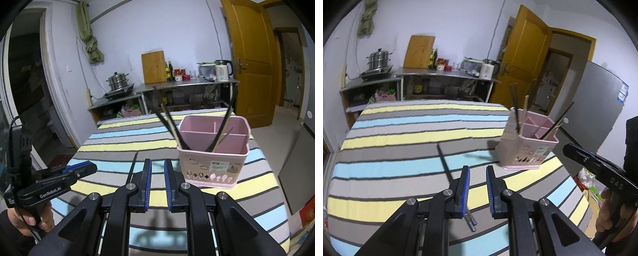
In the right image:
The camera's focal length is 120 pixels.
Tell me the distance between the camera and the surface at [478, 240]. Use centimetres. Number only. 15.9
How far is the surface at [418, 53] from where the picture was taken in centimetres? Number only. 103.6
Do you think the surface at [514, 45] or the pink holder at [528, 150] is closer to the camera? pink holder at [528, 150]
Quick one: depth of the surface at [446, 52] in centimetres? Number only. 121.9
